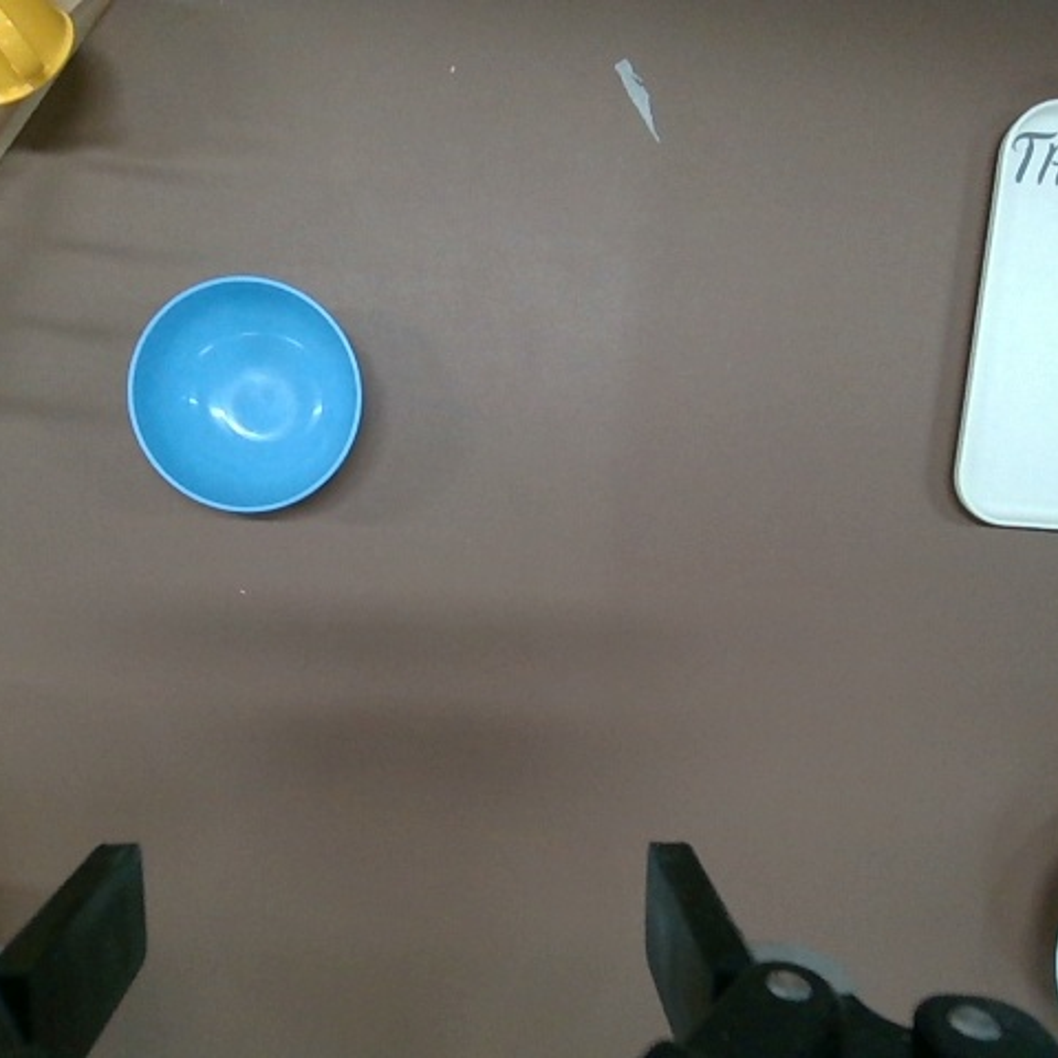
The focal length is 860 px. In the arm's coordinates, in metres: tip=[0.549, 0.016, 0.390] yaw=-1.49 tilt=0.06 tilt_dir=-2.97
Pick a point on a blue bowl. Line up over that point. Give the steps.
Blue bowl: at (241, 380)
Where the gripper would land: (434, 546)
Offset right in the image: about -0.116 m
Offset up in the image: about 0.109 m
Image right, in the arm's axes = (cos(yaw), sin(yaw)) = (cos(-1.49), sin(-1.49)) = (0.081, -0.997)
Image up, in the arm's axes = (-sin(yaw), cos(yaw)) = (0.997, 0.081)
Move = offset right * image right + offset up * image up = -0.116 * (0.081, -0.997) + 0.109 * (0.997, 0.081) = (0.099, 0.124) m
Target = tip + move = (0.549, 0.016) + (0.099, 0.124) = (0.648, 0.140) m
Distance to move = sqrt(0.099^2 + 0.124^2) = 0.159 m
Lined up already (within 0.02 m)? 0.159 >= 0.02, so no
